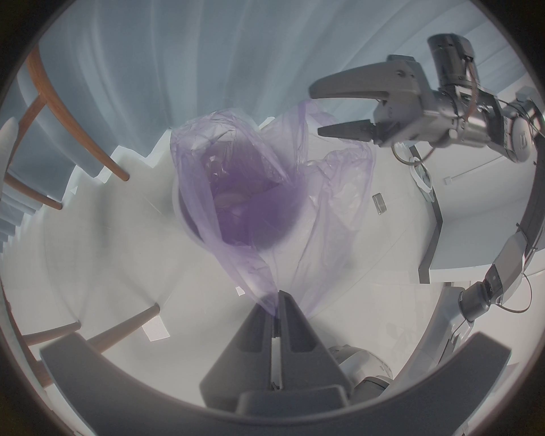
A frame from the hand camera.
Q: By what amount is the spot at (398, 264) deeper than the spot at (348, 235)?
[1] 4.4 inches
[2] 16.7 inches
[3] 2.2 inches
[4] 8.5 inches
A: [1] 4.4 inches
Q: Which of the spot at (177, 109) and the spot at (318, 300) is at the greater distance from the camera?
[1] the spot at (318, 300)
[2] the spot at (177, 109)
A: [1] the spot at (318, 300)
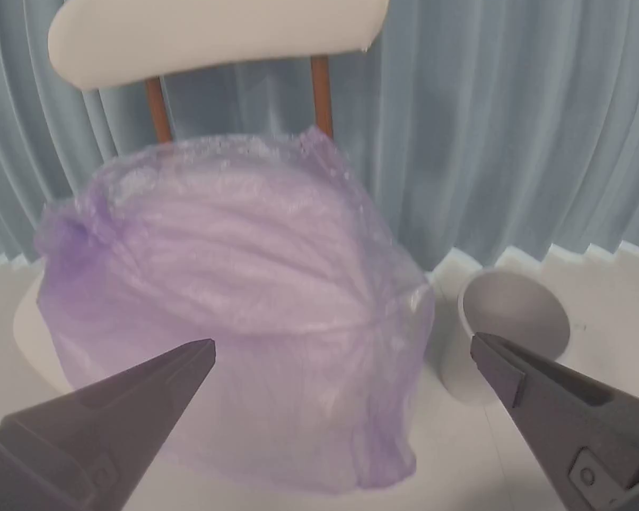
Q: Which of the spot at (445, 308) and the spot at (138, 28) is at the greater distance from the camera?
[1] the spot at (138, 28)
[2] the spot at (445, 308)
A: [2] the spot at (445, 308)
